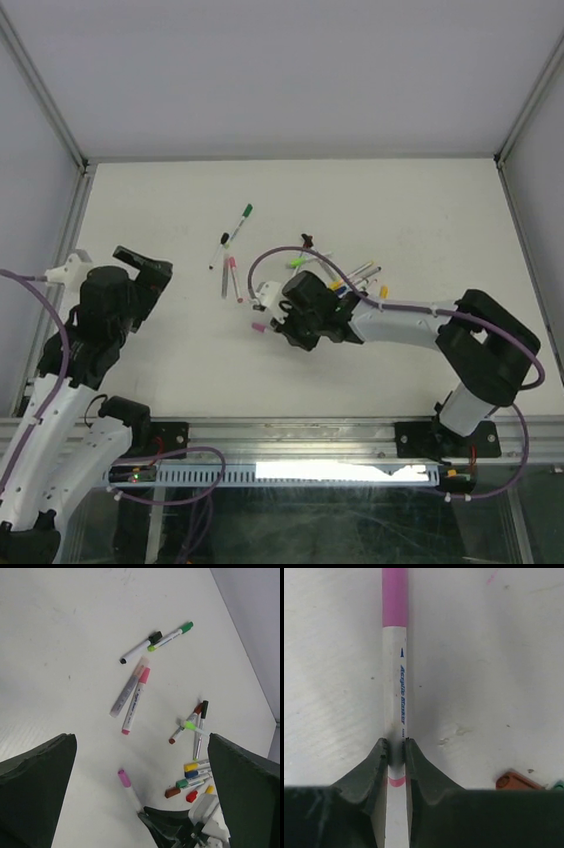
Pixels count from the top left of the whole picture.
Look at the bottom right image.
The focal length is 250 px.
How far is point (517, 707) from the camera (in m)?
0.148
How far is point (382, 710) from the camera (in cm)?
14.9
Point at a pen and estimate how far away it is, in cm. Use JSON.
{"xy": [398, 689], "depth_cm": 13.6}
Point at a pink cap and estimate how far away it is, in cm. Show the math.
Pixel: (394, 594)
Opposite edges: (382, 594), (407, 594)
Apparent span = 407 - 382 = 25 px
Physical span ~ 1.3 cm
Distance from the camera = focal length * physical span / apparent span = 250 * 1.3 / 25 = 13.0 cm
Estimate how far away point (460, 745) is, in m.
0.155
